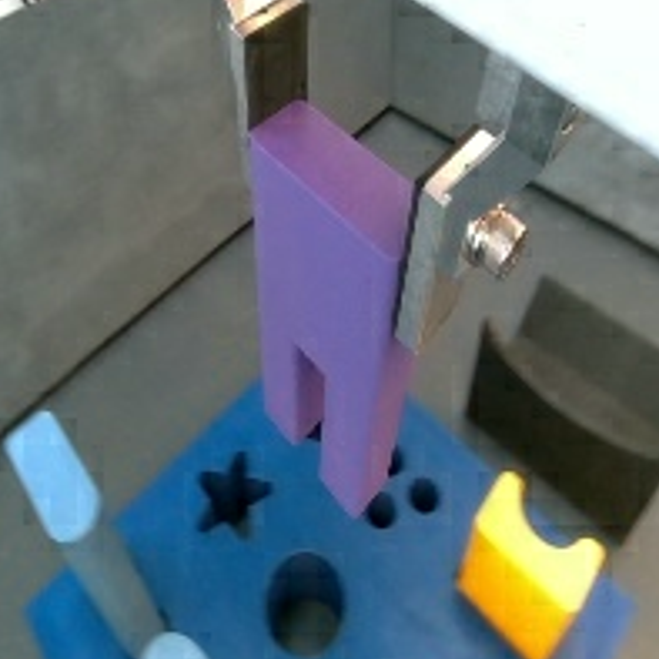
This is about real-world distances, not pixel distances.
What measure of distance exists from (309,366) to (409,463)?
14.0 centimetres

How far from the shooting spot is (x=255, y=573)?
0.921 ft

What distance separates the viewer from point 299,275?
0.525ft

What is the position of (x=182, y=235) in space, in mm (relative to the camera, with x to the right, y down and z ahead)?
(-135, -64, 476)

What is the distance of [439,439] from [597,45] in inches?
10.74

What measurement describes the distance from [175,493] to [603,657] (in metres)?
0.236

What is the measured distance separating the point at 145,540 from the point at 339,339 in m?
0.194

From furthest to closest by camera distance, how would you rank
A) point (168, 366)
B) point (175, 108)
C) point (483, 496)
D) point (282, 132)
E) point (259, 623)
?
1. point (175, 108)
2. point (168, 366)
3. point (483, 496)
4. point (259, 623)
5. point (282, 132)

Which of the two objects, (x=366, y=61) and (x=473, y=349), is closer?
(x=473, y=349)

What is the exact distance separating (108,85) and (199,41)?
9.4 centimetres

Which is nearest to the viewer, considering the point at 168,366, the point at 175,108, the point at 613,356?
the point at 613,356

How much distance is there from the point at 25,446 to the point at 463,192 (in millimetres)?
188

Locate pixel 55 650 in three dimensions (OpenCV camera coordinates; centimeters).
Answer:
(-14.1, 12.4, 26.0)

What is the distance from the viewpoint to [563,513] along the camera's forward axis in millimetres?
351

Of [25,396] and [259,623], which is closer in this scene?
[259,623]

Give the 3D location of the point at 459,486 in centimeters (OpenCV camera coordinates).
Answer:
(7.6, 6.9, 30.7)

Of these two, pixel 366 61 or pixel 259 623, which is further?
pixel 366 61

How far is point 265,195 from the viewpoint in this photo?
155mm

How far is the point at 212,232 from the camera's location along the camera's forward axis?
1.614 ft

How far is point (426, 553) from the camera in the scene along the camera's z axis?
0.286 m

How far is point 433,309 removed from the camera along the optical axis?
0.130m

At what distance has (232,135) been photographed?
1.665 ft

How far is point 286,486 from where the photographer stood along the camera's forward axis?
1.014 feet
